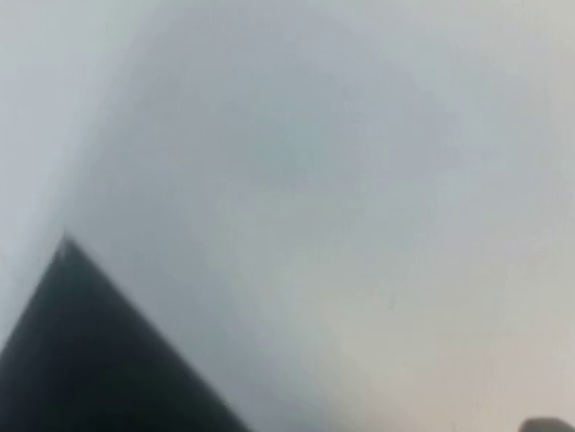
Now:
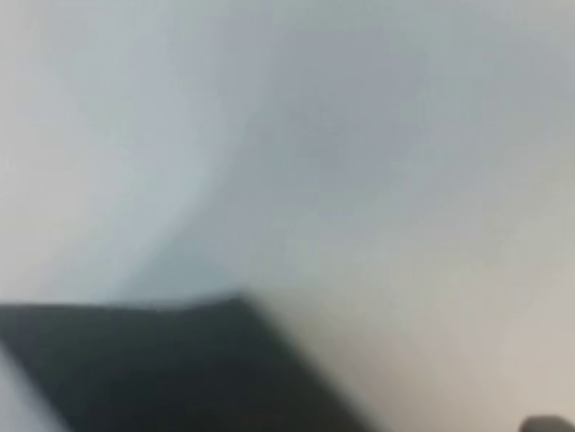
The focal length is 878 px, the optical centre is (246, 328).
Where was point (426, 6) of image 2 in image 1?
[163, 200]
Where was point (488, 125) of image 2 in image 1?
[216, 298]
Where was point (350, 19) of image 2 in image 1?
[105, 209]
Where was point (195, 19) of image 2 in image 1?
out of view
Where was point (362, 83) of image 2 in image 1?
[116, 261]
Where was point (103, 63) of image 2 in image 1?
out of view
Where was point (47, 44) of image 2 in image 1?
out of view
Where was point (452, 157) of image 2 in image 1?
[190, 324]
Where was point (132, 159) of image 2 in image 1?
out of view
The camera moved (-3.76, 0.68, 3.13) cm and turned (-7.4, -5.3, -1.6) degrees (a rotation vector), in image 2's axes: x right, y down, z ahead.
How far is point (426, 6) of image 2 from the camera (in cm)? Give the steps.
In image 1: (163, 200)
Lens distortion: small
With the camera's turn undone = (163, 200) rotated by (7.4, 5.3, 1.6) degrees = (249, 81)
Parallax in x = 249 - 426 = -177 px
Pixels from centre = 249 - 246 = 3 px
Depth = (focal length × move right - pixels from centre × move ahead) / parallax = (878 × (-3.76) - 3 × 3.13) / (-177) = (-3301.28 - 9.39) / (-177) = -3310.67 / (-177) = 18.7 cm
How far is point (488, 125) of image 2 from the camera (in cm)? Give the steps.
In image 1: (216, 298)
Lens distortion: small
With the camera's turn undone = (216, 298) rotated by (7.4, 5.3, 1.6) degrees = (300, 183)
Parallax in x = 300 - 488 = -188 px
Pixels from centre = 300 - 246 = 54 px
Depth = (focal length × move right - pixels from centre × move ahead) / parallax = (878 × (-3.76) - 54 × 3.13) / (-188) = (-3301.28 - 169.02) / (-188) = -3470.3 / (-188) = 18.5 cm
